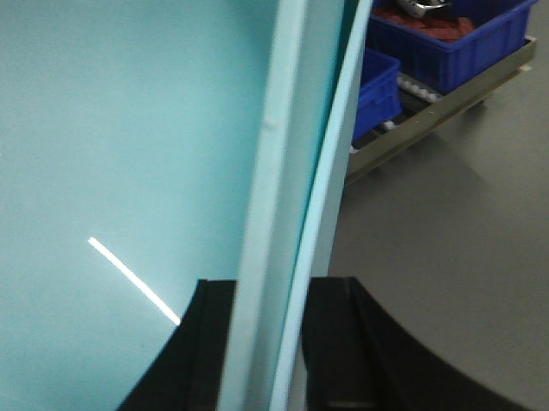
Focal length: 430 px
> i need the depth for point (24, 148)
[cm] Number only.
21.2
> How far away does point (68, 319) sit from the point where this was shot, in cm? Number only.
20.9
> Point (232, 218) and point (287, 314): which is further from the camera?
point (232, 218)
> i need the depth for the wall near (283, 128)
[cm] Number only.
8.5
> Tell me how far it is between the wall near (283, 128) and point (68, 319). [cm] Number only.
17.5
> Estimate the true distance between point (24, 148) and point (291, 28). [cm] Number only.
18.1
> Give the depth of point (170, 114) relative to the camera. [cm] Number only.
20.6
